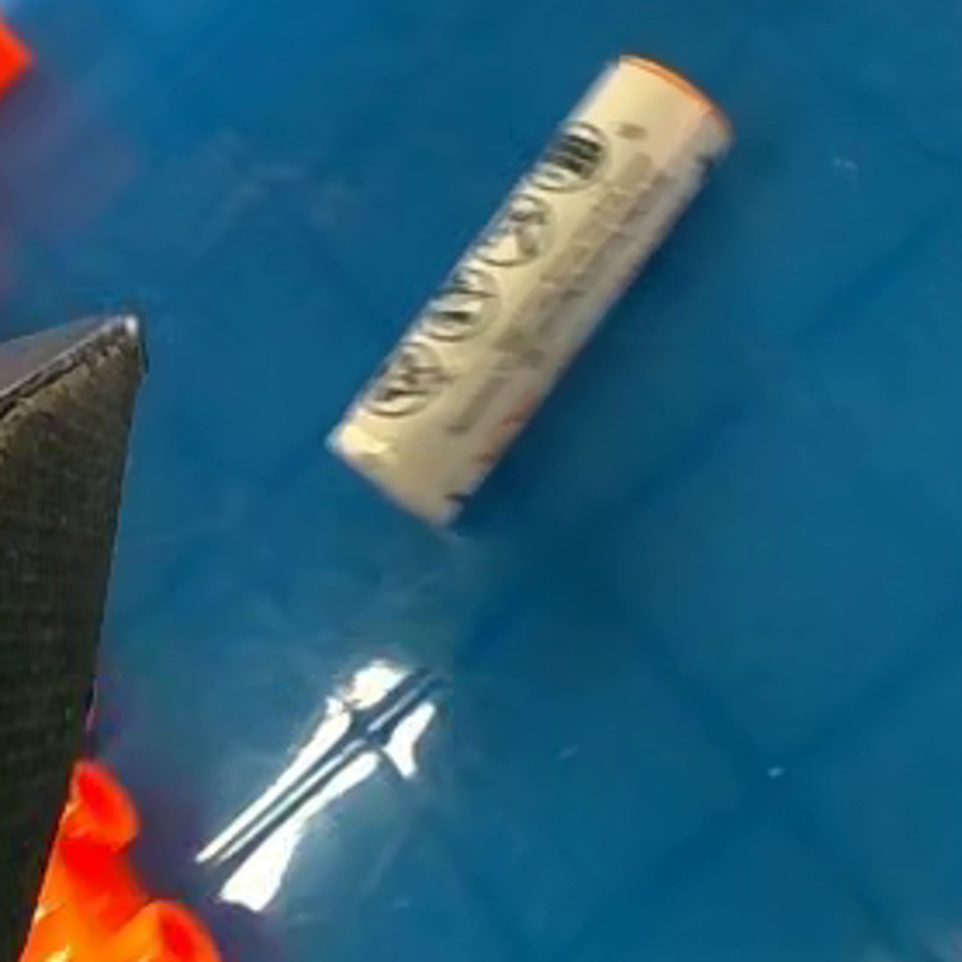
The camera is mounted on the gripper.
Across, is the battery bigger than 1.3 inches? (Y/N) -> N
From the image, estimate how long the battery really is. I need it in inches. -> 2.0 inches
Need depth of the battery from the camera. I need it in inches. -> 5.4 inches
